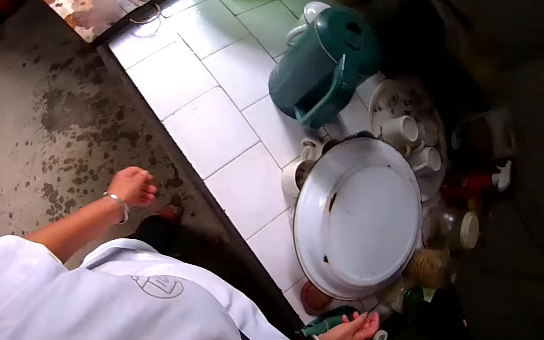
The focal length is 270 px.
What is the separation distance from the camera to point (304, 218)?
1.608ft

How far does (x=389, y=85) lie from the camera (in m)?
0.71

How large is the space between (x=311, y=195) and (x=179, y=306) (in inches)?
13.86

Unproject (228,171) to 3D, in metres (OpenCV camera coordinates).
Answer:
(-0.088, 0.003, 0.547)

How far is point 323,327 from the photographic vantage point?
530 millimetres

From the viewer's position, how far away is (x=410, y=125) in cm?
62.1

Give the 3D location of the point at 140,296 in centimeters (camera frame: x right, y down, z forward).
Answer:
(-8.9, 8.9, 15.7)

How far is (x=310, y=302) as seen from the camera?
0.56 m

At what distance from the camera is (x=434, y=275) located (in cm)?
54.2

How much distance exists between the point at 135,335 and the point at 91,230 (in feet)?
0.86

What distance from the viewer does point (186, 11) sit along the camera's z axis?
56.4 cm

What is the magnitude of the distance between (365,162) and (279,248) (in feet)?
0.82

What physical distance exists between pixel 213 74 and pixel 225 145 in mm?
165

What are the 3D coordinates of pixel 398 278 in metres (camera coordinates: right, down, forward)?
(0.323, 0.250, 0.573)

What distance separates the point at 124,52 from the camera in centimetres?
50.5

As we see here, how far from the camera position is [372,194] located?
50.7cm

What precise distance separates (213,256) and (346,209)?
0.91m
